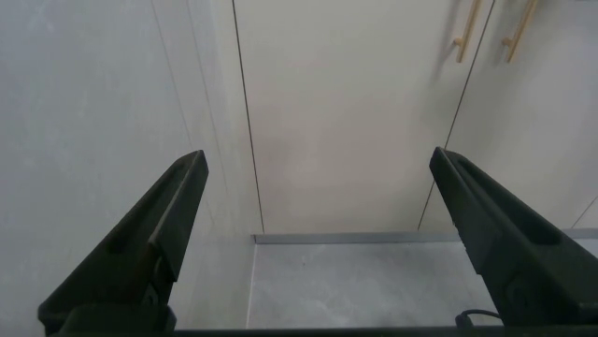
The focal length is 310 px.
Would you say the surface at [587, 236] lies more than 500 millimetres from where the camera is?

yes

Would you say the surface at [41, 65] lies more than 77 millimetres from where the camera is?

yes

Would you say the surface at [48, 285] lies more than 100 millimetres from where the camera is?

yes

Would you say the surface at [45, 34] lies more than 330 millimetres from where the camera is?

no

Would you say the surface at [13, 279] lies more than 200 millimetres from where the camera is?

no

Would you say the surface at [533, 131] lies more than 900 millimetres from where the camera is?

no

